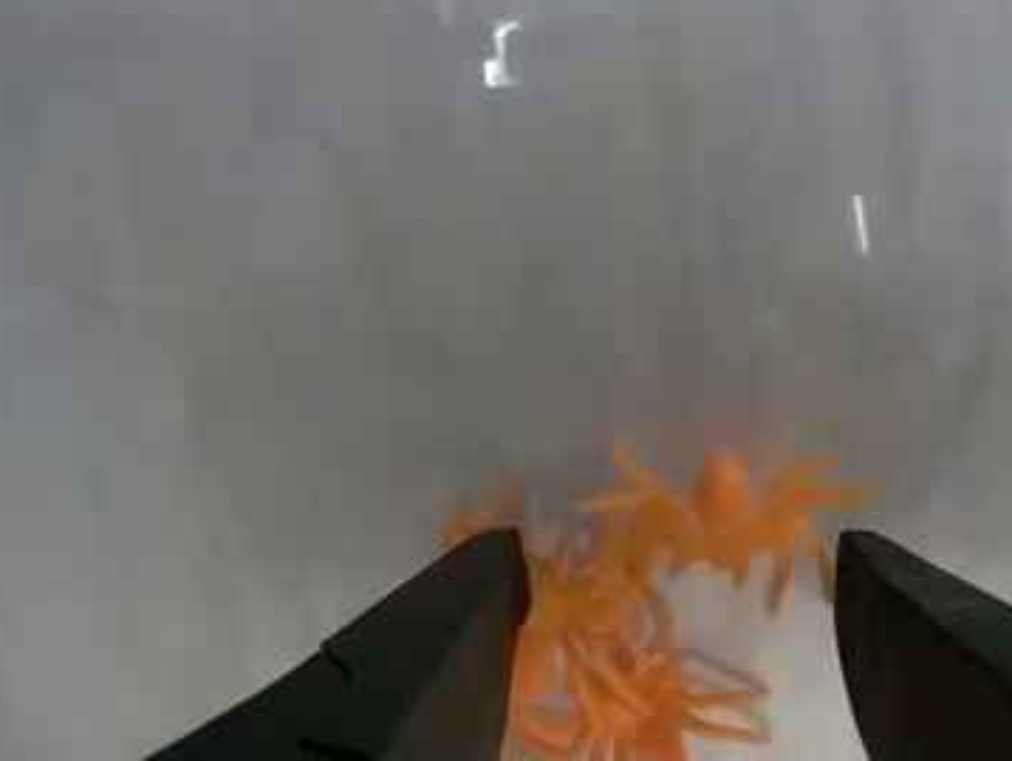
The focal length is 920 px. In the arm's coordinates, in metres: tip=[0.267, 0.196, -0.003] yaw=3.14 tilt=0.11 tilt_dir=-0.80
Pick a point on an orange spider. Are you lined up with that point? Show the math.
Orange spider: pixel (710, 530)
Going straight down, the gripper lands at: (695, 578)
Gap right in the image ~ 0.002 m
Gap up in the image ~ 0.006 m
Image right, in the arm's axes = (cos(yaw), sin(yaw)) = (cos(3.14), sin(3.14)) = (-1.000, 0.002)
Image up, in the arm's axes = (-sin(yaw), cos(yaw)) = (-0.002, -1.000)
Move = gap right * image right + gap up * image up = 0.002 * (-1.000, 0.002) + 0.006 * (-0.002, -1.000) = (-0.002, -0.006) m
Target = tip + move = (0.267, 0.196) + (-0.002, -0.006) = (0.265, 0.190) m
Distance to move = sqrt((-0.002)**2 + (-0.006)**2) = 0.006 m
Lined up (within 0.02 m)? 0.006 < 0.02, so yes
